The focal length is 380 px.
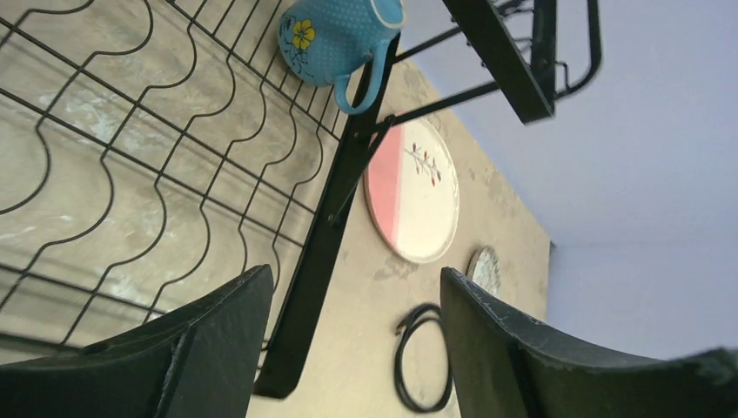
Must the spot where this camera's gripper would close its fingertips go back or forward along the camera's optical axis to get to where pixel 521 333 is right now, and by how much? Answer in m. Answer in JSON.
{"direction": "back", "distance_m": 0.067}

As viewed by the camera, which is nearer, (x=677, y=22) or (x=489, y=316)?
(x=489, y=316)

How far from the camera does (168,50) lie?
0.998 feet

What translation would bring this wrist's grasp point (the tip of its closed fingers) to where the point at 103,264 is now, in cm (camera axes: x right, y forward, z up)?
(-17.8, 10.7, -1.2)

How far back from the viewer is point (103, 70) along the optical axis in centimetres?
27.1

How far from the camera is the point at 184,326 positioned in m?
0.085

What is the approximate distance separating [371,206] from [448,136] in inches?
9.82

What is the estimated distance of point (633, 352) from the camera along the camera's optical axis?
0.782 metres

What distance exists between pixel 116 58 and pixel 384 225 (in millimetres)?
310

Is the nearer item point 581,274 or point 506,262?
point 506,262

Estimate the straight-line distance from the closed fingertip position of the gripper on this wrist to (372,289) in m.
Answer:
0.313

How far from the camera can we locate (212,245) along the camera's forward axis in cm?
31.2

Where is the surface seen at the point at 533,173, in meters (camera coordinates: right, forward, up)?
(0.324, 0.758, 0.075)

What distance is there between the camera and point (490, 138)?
0.699 metres

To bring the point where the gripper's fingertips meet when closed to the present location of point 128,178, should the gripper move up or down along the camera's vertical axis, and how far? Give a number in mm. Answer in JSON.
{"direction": "up", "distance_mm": 48}

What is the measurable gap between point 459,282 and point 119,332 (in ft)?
0.826

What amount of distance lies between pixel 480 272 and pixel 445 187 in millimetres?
169

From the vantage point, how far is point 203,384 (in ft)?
0.283

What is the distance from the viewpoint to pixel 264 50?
0.367 m

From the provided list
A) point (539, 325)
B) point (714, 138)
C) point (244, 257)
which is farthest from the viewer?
point (714, 138)

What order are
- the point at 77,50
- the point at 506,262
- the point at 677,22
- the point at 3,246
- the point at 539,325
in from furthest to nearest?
the point at 506,262
the point at 677,22
the point at 77,50
the point at 3,246
the point at 539,325

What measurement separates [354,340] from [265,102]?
0.887 feet

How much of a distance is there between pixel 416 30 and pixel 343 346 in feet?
1.452

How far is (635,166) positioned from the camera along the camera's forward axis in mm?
670

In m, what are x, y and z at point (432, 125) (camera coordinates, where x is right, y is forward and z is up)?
(0.088, 0.569, 0.128)

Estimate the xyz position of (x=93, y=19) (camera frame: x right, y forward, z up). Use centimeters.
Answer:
(-20.3, 26.9, 13.8)

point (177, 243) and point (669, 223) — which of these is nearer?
point (177, 243)
